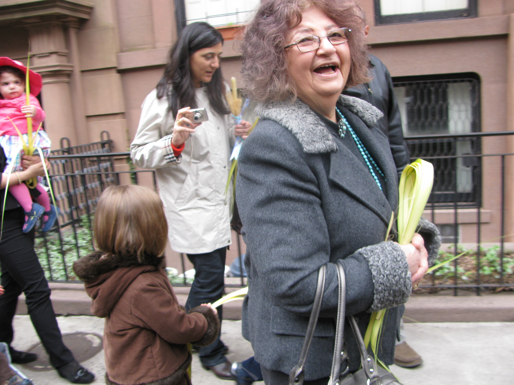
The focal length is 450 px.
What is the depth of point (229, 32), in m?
6.438
